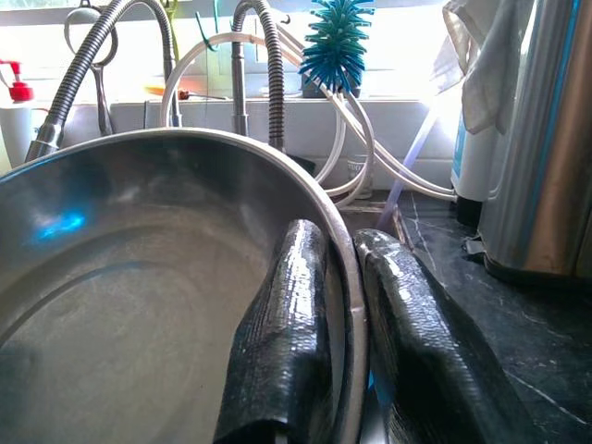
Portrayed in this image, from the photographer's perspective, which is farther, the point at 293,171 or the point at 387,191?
the point at 387,191

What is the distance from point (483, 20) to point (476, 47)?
0.027 meters

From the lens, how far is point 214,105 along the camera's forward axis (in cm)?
52.8

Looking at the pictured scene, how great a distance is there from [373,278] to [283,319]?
0.026m

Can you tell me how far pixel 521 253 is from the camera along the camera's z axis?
27.8 centimetres

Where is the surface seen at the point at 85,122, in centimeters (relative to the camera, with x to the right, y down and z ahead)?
(-33.0, -14.8, 57.6)

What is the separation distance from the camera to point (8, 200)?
0.169 m

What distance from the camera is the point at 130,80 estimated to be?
1.981 feet

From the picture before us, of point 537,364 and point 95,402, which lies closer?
point 95,402

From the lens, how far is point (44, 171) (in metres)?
0.172

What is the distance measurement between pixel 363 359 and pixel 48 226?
17.0 cm

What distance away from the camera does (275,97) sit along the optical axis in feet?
1.061

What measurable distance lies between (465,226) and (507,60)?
0.550ft

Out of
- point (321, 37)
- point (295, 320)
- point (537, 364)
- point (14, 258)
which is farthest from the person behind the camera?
point (321, 37)

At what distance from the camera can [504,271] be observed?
0.935ft

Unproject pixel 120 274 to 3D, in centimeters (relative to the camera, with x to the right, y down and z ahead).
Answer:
(-8.1, 2.7, 17.0)

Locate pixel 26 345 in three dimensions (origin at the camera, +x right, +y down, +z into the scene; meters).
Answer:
(-0.111, 0.054, 0.150)

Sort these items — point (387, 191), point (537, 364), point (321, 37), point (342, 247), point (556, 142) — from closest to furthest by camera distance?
1. point (342, 247)
2. point (537, 364)
3. point (556, 142)
4. point (321, 37)
5. point (387, 191)

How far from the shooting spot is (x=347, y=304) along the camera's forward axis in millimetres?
85

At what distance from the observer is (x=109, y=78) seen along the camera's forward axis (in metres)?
0.565

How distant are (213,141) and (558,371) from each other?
0.711 feet

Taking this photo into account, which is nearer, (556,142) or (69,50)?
(556,142)

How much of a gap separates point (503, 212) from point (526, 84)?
0.094 m
